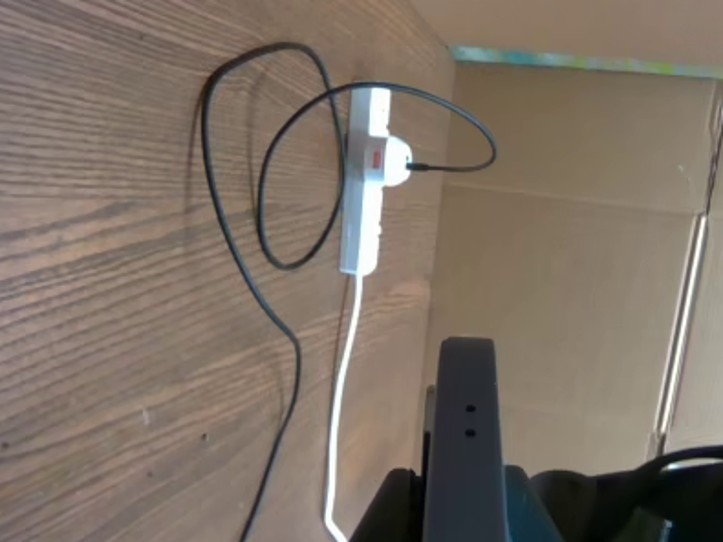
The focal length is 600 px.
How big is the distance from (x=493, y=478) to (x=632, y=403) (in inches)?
40.36

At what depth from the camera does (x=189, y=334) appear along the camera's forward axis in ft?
1.410

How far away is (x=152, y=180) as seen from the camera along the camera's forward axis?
378 mm

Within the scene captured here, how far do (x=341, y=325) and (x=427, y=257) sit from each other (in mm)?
376

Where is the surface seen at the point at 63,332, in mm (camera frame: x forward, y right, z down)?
(330, -154, 32)

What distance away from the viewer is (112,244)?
355mm

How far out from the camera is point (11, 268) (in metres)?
0.298

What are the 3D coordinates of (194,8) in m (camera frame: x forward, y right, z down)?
(0.392, -0.103, -0.164)

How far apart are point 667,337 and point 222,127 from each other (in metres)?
0.822

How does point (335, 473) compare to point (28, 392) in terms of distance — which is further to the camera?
point (335, 473)

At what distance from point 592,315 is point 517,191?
0.252 metres

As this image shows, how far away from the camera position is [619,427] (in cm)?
98.7

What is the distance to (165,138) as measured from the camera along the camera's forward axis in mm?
384

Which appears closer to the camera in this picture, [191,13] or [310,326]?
[191,13]

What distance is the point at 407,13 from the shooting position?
0.761m

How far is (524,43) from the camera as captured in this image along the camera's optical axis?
0.867m

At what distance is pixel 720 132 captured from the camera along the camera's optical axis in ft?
2.881

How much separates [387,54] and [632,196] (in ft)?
1.607

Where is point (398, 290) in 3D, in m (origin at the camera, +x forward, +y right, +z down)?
(0.888, 0.057, 0.029)

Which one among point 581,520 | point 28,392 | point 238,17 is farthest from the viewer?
point 238,17

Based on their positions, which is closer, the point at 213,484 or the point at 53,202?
the point at 53,202

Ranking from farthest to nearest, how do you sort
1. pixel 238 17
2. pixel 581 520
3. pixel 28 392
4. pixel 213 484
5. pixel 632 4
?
pixel 632 4 → pixel 213 484 → pixel 238 17 → pixel 28 392 → pixel 581 520

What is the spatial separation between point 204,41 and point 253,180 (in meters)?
0.111
